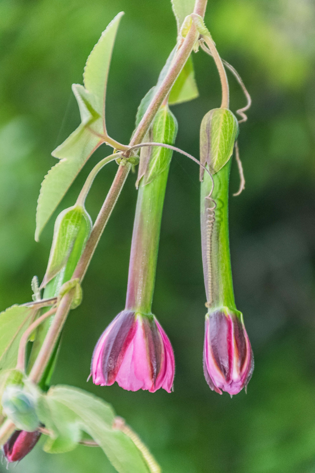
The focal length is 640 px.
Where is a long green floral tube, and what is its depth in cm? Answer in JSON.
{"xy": [216, 262], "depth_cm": 25.8}
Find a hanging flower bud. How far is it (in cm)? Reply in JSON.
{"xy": [138, 325], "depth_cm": 24.8}
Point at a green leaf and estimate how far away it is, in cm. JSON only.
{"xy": [84, 131], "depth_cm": 21.8}
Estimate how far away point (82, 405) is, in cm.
21.7
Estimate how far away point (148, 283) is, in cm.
25.9
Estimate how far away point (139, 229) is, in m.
0.261
